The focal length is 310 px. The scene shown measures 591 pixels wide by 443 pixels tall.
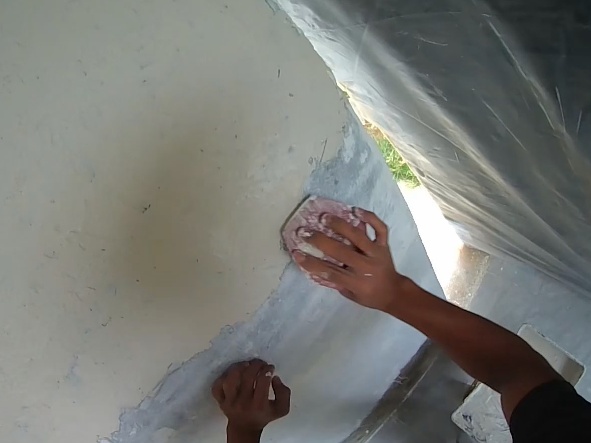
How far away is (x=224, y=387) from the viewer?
35.8cm

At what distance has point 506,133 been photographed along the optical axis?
399 mm

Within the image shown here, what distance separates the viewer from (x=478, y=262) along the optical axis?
1.309m

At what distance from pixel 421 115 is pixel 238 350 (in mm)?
486

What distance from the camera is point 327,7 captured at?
334 mm

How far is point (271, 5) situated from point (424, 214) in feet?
5.422

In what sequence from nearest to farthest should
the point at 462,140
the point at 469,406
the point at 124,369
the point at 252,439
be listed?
1. the point at 124,369
2. the point at 252,439
3. the point at 462,140
4. the point at 469,406

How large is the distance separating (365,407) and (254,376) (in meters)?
0.673

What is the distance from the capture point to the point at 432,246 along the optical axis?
61.51 inches

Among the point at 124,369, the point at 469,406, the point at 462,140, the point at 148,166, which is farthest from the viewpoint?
the point at 469,406

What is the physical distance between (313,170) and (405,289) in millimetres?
195

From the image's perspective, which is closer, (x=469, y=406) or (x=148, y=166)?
(x=148, y=166)

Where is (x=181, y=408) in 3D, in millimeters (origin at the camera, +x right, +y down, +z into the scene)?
(-156, 272, 362)

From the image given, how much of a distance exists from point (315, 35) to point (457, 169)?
43.5 centimetres

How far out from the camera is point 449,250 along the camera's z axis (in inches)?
57.66

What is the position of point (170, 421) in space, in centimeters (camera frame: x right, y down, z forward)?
(-17.5, 29.9, 35.8)

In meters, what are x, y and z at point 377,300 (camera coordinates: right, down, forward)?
(0.102, 0.097, 0.361)

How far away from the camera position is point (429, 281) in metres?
0.703

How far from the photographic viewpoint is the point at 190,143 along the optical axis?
10.18 inches

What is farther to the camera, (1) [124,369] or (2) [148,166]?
(1) [124,369]

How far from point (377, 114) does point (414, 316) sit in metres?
0.409

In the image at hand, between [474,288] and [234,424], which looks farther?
[474,288]

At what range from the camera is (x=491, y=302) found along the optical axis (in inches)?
47.35
